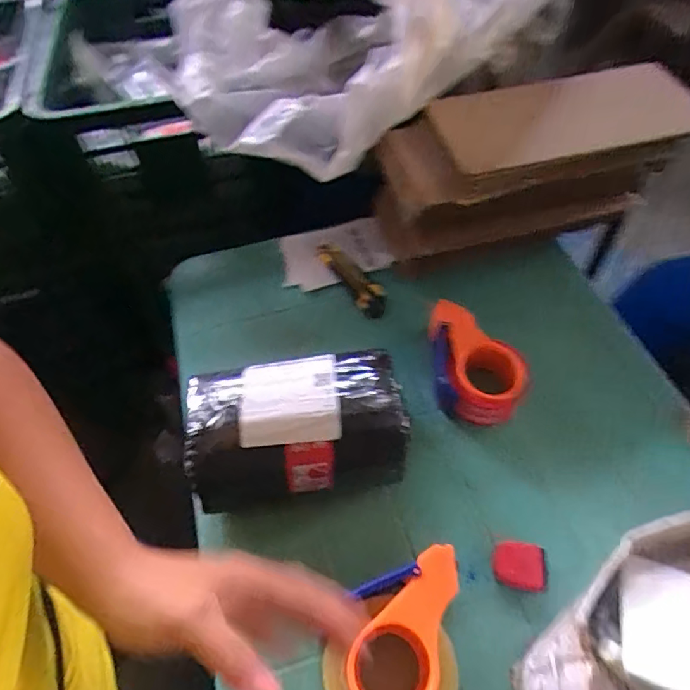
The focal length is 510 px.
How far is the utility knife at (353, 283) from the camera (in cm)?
78.4
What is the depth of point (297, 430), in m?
0.52
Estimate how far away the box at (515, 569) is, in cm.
52.8
